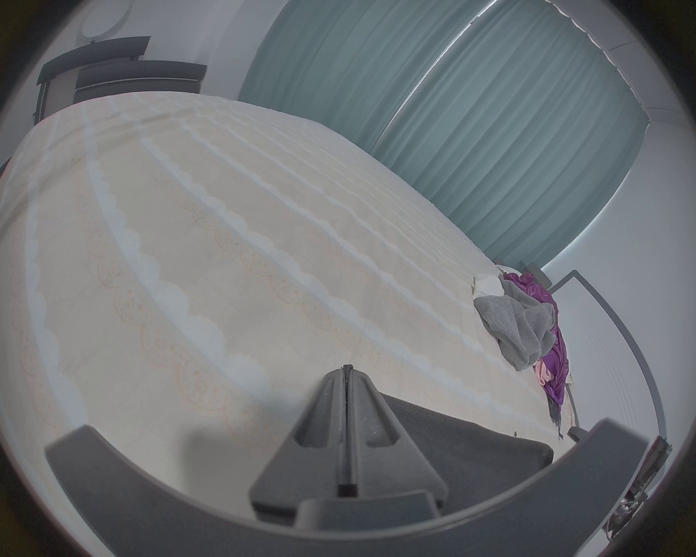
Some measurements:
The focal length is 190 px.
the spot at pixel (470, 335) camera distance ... 227 millimetres
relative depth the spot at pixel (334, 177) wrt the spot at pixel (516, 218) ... -751 millimetres
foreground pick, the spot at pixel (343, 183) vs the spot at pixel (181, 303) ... The spot at pixel (181, 303)
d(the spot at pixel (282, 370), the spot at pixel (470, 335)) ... 249 millimetres
